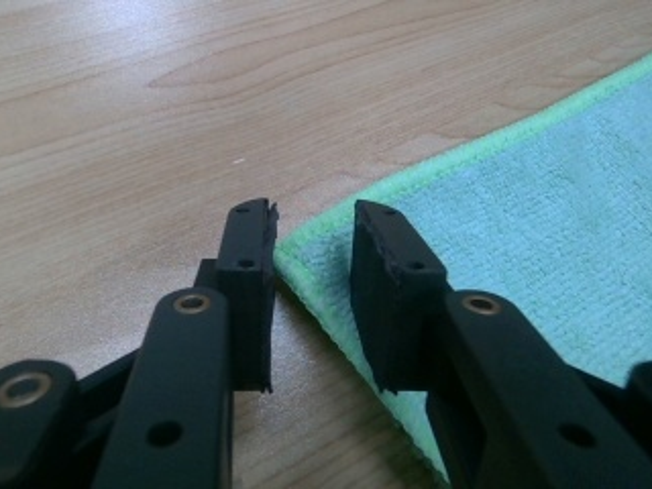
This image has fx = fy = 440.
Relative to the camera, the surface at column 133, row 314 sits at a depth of 100 mm.
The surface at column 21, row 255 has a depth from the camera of 100 mm.
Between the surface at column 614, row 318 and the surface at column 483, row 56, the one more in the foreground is the surface at column 614, row 318.
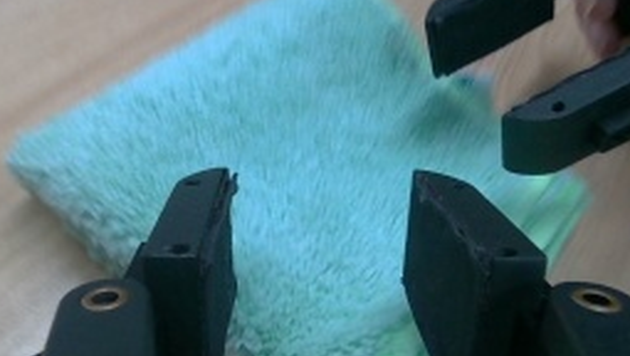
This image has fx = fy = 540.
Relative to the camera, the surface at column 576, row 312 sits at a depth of 69 mm.
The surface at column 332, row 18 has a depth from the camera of 190 mm.
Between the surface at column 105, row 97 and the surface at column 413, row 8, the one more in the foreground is the surface at column 105, row 97.
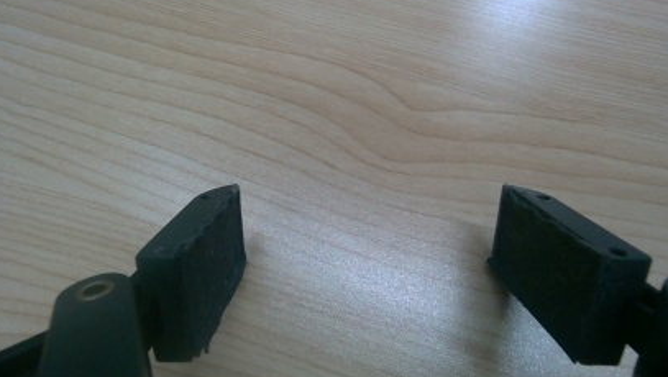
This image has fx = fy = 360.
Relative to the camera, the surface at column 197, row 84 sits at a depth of 140 mm.
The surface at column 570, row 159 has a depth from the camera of 122 mm.
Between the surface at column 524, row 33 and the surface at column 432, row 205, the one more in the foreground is the surface at column 432, row 205.
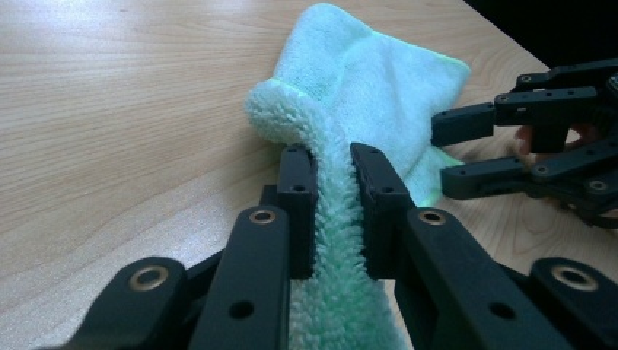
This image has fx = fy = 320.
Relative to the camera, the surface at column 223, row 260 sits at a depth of 61 mm.
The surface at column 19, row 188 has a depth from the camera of 113 mm.
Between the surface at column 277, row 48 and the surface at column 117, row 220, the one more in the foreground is the surface at column 117, row 220.
